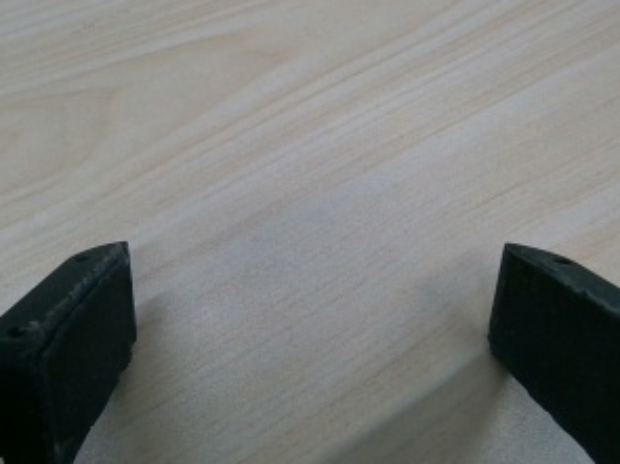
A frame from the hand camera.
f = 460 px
The camera sees the spot at column 589, row 355 at a depth of 7.2 centimeters.
The distance separating the spot at column 43, row 133 and the spot at column 259, row 339 is roughly 9.0 centimeters.
From the look of it, the spot at column 148, row 173 is 12.5 centimeters from the camera.
The z-distance from the camera to the spot at column 511, row 259 is 8.8 centimeters.
